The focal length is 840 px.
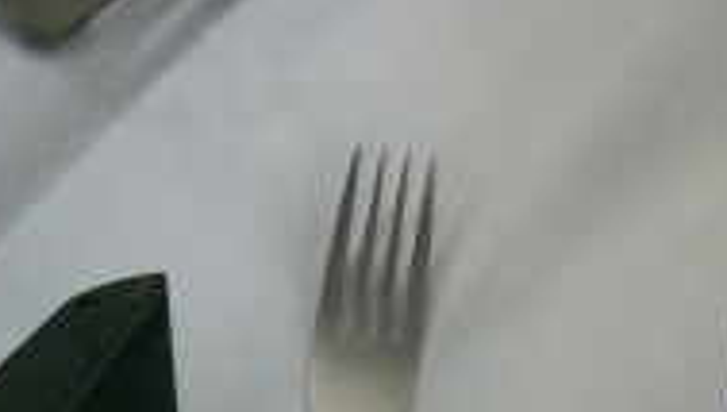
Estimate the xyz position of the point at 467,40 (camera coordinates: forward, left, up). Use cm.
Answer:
(22.1, -2.7, 4.3)

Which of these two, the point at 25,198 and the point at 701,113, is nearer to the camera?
the point at 25,198

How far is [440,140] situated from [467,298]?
41mm

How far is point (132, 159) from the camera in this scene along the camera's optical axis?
0.657 feet

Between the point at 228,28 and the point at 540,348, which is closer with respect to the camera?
the point at 540,348

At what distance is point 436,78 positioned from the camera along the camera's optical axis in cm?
21.5

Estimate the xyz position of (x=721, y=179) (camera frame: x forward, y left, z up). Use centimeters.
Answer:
(20.8, -9.0, 0.7)

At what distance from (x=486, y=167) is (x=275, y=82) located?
0.056m

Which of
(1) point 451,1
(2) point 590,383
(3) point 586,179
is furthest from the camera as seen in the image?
(1) point 451,1

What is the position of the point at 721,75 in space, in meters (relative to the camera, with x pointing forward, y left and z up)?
(0.221, -0.095, 0.035)

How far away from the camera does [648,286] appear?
194 millimetres

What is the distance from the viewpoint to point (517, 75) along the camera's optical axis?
0.217 meters

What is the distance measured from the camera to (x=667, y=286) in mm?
194

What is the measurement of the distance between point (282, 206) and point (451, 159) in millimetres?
43

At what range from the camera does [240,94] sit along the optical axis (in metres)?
0.209

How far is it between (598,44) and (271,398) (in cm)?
12.6

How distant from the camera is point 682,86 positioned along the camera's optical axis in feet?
0.717

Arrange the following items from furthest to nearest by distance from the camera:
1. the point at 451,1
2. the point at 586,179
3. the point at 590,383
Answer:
the point at 451,1, the point at 586,179, the point at 590,383

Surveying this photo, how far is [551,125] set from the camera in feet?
0.693

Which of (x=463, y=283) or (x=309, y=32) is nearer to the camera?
(x=463, y=283)

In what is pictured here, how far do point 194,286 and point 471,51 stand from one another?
9.3 cm

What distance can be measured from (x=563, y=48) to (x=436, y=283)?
2.97 inches

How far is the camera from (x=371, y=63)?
8.49 inches
